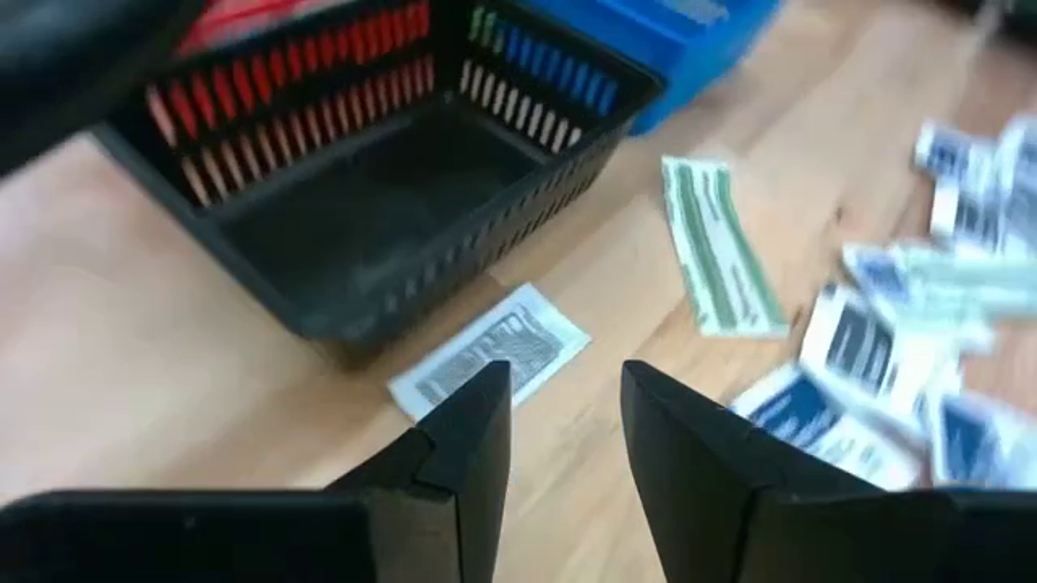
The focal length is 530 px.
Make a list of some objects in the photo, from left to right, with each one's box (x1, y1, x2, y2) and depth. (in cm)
- black plastic basket: [97, 0, 661, 353]; 21.3 cm
- white printed packet: [389, 283, 591, 421]; 18.0 cm
- green striped packet: [663, 157, 789, 337]; 20.2 cm
- blue and white packet: [731, 363, 920, 491]; 17.6 cm
- white printed packet: [800, 283, 958, 449]; 18.8 cm
- white printed packet: [843, 245, 996, 353]; 21.2 cm
- white printed packet: [890, 245, 1037, 317]; 22.5 cm
- white printed packet: [914, 120, 996, 193]; 28.5 cm
- white printed packet: [927, 392, 1037, 489]; 17.5 cm
- white printed packet: [930, 178, 1035, 257]; 24.8 cm

